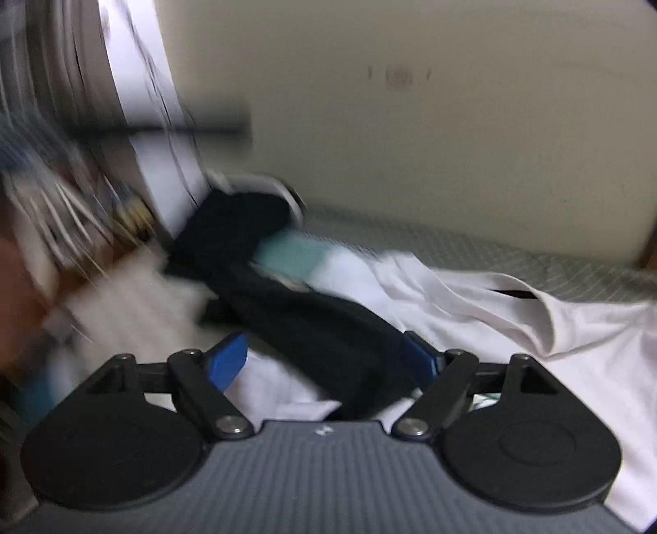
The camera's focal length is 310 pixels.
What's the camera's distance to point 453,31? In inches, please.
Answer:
It's 10.2 in away.
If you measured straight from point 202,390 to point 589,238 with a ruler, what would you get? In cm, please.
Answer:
approx 42.8 cm
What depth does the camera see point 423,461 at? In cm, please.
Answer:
Somewhere near 4.7 cm.
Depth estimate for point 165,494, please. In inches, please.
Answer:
Point 165,494 sits about 1.4 in away.
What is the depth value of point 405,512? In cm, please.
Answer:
Looks like 3.6 cm.
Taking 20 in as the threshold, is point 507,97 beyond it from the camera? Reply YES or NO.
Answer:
NO
